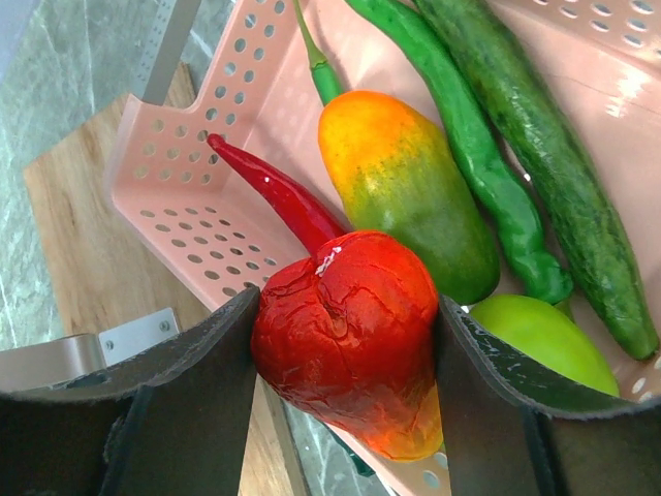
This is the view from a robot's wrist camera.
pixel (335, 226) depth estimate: 264mm.
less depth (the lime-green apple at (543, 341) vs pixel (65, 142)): The lime-green apple at (543, 341).
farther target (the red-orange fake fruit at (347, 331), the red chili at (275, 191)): The red chili.
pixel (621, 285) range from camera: 182mm.
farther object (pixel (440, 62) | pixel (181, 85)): Pixel (181, 85).
